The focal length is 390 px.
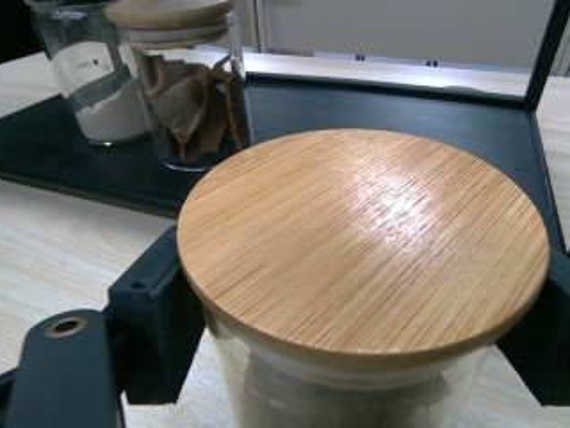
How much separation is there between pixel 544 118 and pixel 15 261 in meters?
0.365

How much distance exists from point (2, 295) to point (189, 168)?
11.1 cm

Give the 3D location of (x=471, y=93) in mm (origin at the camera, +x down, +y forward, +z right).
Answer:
(-95, 297, 147)

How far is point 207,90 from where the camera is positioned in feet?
0.701

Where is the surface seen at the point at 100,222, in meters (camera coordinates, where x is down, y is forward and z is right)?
(0.004, 0.221, -0.102)

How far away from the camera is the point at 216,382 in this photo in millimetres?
138

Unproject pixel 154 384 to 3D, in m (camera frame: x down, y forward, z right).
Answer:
(0.029, 0.067, -0.022)

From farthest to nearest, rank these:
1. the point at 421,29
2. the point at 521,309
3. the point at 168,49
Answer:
1. the point at 421,29
2. the point at 168,49
3. the point at 521,309

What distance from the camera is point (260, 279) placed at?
52 mm

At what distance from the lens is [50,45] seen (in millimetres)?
238

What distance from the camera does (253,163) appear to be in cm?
7.8

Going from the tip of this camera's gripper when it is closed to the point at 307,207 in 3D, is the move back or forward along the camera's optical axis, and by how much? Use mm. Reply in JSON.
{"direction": "back", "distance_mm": 47}

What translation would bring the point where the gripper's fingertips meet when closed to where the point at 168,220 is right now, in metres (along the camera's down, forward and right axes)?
(-0.003, 0.106, -0.080)

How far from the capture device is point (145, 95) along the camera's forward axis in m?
0.223

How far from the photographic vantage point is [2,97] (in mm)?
402

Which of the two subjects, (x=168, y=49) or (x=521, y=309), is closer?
(x=521, y=309)

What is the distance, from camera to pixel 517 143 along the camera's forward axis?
9.52 inches

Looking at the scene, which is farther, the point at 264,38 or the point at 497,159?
the point at 264,38

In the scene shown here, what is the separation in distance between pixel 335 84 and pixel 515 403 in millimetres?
274

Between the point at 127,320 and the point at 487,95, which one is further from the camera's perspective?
the point at 487,95

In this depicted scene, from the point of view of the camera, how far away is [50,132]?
0.296m

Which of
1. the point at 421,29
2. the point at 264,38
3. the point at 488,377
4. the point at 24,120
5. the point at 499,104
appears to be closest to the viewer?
the point at 488,377

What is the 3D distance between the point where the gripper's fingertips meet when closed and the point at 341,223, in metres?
0.052

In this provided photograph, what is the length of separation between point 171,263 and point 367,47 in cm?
165.9

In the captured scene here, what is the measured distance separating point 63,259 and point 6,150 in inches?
5.16

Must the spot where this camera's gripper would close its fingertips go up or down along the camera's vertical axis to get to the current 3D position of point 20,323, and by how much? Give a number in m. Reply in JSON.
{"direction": "down", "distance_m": 0.039}

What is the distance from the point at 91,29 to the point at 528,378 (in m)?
0.263
